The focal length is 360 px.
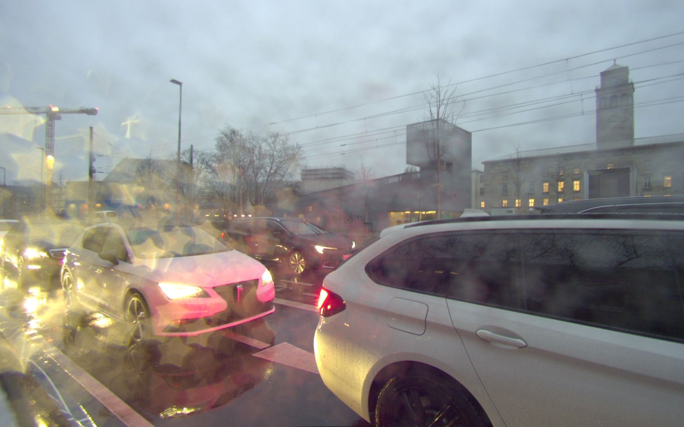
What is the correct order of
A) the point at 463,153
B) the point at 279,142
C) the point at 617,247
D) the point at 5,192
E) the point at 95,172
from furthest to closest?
1. the point at 279,142
2. the point at 5,192
3. the point at 463,153
4. the point at 95,172
5. the point at 617,247

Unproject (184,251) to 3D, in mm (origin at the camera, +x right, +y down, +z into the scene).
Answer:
(-2587, 638, 6042)

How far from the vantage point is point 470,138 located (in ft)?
161

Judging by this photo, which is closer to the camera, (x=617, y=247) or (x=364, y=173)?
(x=617, y=247)

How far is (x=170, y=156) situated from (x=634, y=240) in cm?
8038

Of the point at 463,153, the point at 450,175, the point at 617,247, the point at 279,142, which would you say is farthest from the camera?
the point at 279,142

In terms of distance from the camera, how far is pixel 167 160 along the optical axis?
72664 mm

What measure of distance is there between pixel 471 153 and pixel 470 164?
1.43m

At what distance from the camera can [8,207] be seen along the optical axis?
48.8 m

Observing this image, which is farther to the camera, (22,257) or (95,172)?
(95,172)

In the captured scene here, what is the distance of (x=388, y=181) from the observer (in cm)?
4713

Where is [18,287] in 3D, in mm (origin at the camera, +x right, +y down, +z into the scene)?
(-7772, 1793, 8684)

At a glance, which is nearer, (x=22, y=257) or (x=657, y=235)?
(x=657, y=235)

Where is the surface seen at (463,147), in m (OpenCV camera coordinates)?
(16.82, -8.32, 47.22)

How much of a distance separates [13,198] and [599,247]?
66023 millimetres

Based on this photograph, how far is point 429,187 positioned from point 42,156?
4320cm

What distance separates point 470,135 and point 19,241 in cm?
4939

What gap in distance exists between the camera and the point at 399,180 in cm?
4601

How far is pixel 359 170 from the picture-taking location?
2579cm

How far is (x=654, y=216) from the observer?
60.3 inches

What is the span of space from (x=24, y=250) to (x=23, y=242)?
27 cm

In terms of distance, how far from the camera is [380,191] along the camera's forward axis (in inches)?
1892

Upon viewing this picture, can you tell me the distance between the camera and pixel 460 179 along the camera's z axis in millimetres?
46512
